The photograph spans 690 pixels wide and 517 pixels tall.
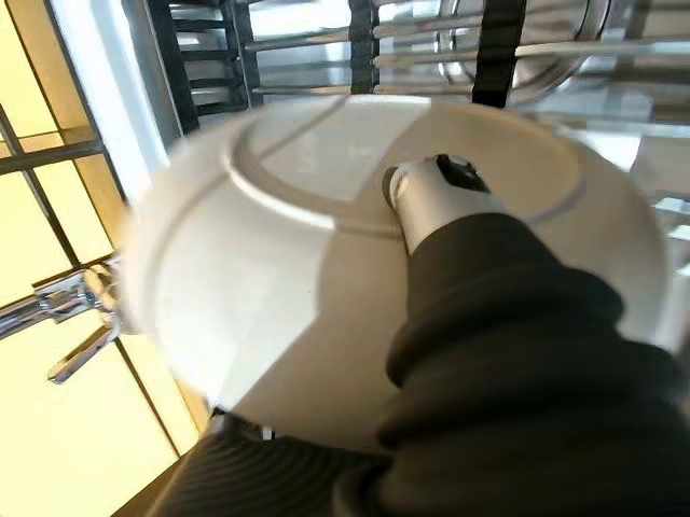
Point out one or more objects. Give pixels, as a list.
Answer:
- white plate (322, 280)

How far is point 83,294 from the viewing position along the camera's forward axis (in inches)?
11.56
